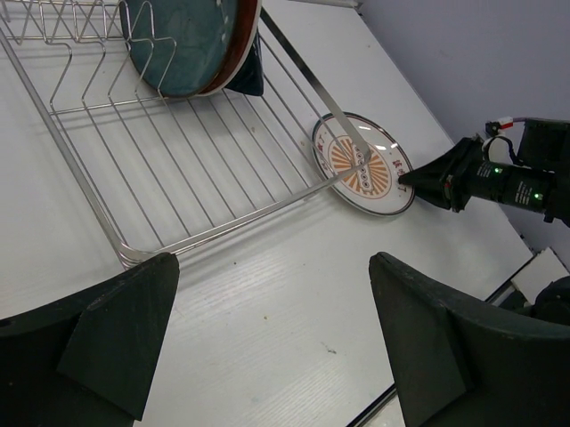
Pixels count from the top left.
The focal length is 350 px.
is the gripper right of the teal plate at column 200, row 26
Yep
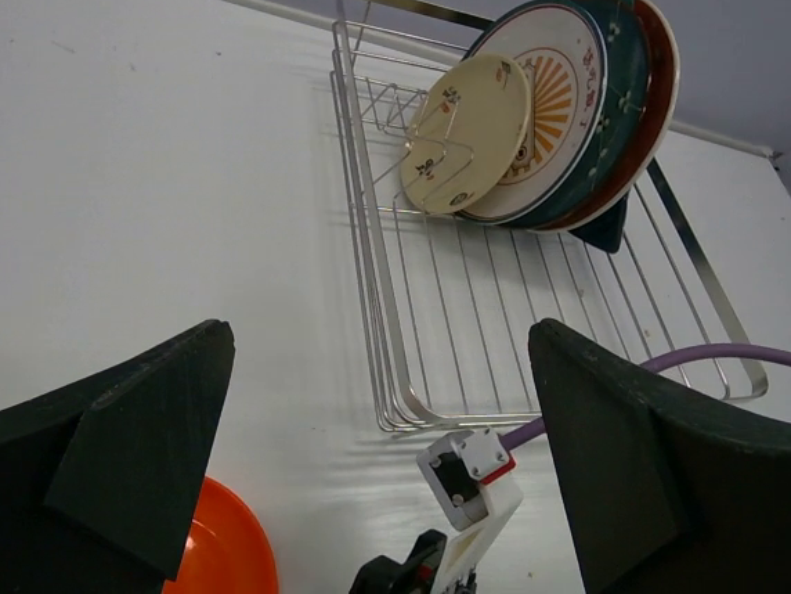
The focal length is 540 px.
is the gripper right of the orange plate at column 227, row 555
Yep
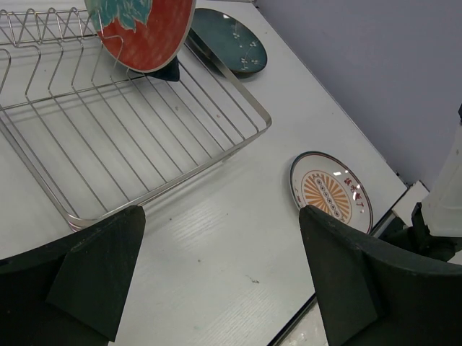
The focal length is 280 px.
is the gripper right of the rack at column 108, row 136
Yep
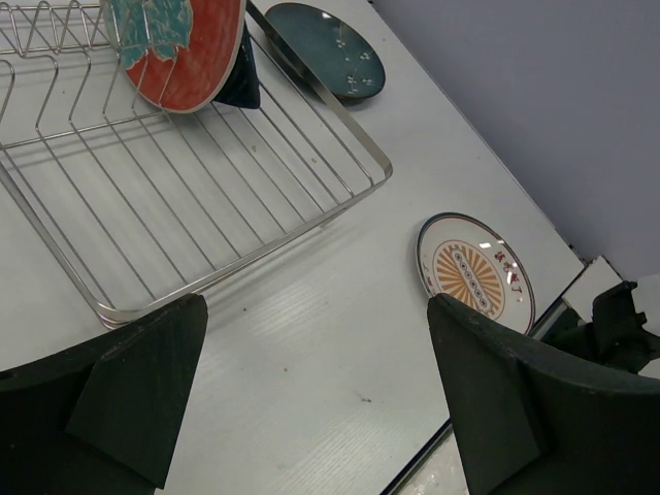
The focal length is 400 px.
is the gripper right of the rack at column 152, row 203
Yep
